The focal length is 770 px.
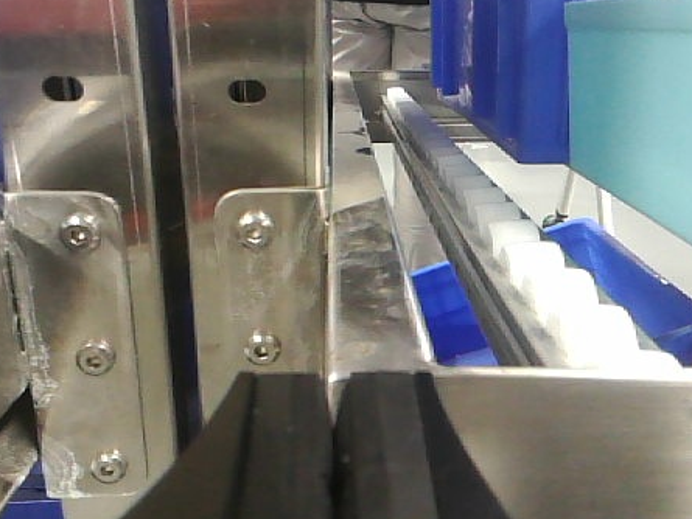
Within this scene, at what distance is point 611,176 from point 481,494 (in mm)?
365

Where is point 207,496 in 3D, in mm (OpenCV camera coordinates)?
(-14, 25, 82)

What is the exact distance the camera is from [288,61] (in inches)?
9.68

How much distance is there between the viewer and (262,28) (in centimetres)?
24.0

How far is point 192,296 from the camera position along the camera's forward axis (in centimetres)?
28.7

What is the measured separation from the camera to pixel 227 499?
8.1 centimetres

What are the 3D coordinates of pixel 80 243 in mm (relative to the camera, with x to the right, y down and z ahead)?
(-92, -6, 265)

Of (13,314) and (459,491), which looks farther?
(13,314)

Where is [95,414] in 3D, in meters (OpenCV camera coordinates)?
(-0.096, 0.059, 0.297)

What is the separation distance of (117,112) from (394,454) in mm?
188

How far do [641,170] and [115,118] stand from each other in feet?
0.826

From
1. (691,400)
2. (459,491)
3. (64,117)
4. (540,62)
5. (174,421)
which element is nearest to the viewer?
(459,491)

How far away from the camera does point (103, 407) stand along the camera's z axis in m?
0.296

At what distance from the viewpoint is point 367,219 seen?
238mm

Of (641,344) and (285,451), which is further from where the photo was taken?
(641,344)

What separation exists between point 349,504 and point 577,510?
92 mm

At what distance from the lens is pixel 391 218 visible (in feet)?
0.795

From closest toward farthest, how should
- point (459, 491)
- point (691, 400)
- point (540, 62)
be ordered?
point (459, 491)
point (691, 400)
point (540, 62)

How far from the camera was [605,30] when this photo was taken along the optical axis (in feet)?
1.323

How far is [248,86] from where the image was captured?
25.0 centimetres

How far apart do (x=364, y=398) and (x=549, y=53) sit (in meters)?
0.417

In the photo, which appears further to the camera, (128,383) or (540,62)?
(540,62)

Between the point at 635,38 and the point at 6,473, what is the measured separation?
33.0cm
